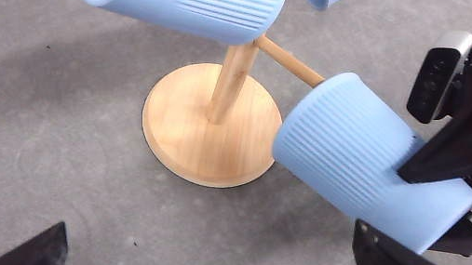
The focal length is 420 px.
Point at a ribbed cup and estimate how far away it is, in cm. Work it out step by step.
Pixel: (343, 142)
Opposite edges: (300, 102), (439, 237)
Size in pixels = sqrt((439 - 300)^2 + (237 - 102)^2) = 194 px
Physical size ≈ 11.0 cm
Depth = focal length * physical size / size in pixels = 420 * 11.0 / 194 = 23.8 cm
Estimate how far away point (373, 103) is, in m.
0.267
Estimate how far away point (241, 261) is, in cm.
38.7
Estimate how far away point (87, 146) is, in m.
0.419
